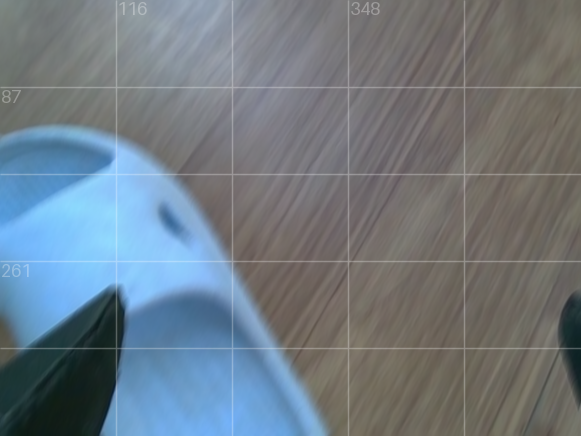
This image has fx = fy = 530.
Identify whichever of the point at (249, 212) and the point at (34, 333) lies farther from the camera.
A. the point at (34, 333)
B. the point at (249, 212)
B
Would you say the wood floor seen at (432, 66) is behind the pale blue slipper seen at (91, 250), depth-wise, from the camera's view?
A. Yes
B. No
A
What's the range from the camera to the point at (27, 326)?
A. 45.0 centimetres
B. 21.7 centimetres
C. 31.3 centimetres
B
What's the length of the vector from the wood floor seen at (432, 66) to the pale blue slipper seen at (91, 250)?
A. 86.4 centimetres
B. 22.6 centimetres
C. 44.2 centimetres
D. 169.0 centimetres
B
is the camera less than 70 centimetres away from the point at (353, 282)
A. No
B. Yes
B
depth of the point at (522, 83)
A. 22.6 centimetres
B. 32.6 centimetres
B
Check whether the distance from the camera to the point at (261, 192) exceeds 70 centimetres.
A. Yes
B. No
B
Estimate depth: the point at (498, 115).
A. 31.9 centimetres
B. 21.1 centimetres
A
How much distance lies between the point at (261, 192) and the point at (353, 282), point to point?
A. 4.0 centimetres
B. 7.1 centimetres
B
